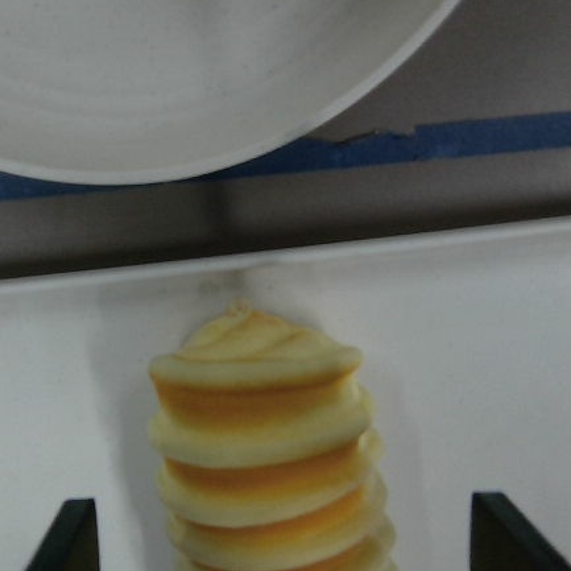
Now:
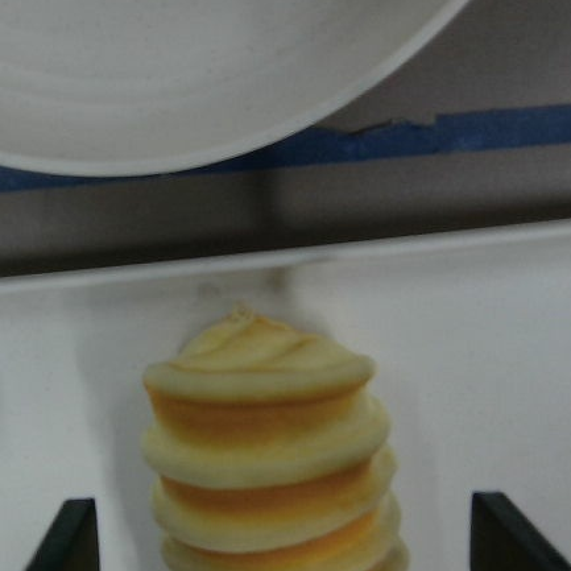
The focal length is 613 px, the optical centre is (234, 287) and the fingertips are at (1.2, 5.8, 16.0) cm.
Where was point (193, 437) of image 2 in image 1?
[195, 421]
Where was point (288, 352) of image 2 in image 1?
[281, 344]
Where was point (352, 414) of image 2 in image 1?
[340, 399]
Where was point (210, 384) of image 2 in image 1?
[210, 373]
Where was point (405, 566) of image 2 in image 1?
[391, 542]
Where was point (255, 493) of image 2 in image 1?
[252, 472]
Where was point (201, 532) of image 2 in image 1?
[202, 508]
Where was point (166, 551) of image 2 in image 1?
[170, 529]
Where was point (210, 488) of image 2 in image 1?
[211, 468]
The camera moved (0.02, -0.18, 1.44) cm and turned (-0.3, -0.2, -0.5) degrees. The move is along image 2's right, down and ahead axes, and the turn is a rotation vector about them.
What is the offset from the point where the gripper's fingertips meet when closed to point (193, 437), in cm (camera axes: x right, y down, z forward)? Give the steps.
In image 1: (195, 421)
Lens distortion: small
Without the rotation = (195, 421) rotated by (0.3, 0.2, 0.5) degrees = (196, 417)
Shift in y = 417 - 437 = -20 px
Pixels from centre = 417 - 287 = 130 px
Depth = (focal length * move down - pixels from centre * move ahead) / shift = (613 * (-0.18) - 130 * 1.44) / (-20) = (-110.34 - 187.2) / (-20) = -297.54 / (-20) = 14.9 cm
Right of the camera = (x - centre x) * depth / focal length = (193 - 234) * 14.9 / 613 = -1.0 cm
Down from the camera = (y - centre y) * depth / focal length = (437 - 287) * 14.9 / 613 = 3.6 cm
From the fingertips = (right, down, depth) - fingertips = (-1.0, 3.6, 14.9) - (1.2, 5.8, 16.0) = (-2.2, -2.2, -1.1) cm
Would the fingertips close on that exact spot? no
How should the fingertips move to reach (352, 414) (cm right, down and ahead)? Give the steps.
In image 1: (340, 399)
Lens distortion: small, but there's too little parallax to triangulate reliably
Estimated depth ≈ 14.5 cm
Right of the camera = (x - centre x) * depth / focal length = (352 - 234) * 14.5 / 613 = 2.8 cm
Down from the camera = (y - centre y) * depth / focal length = (414 - 287) * 14.5 / 613 = 3.0 cm
From the fingertips = (right, down, depth) - fingertips = (2.8, 3.0, 14.5) - (1.2, 5.8, 16.0) = (1.6, -2.8, -1.5) cm
Would the fingertips close on that exact spot? no
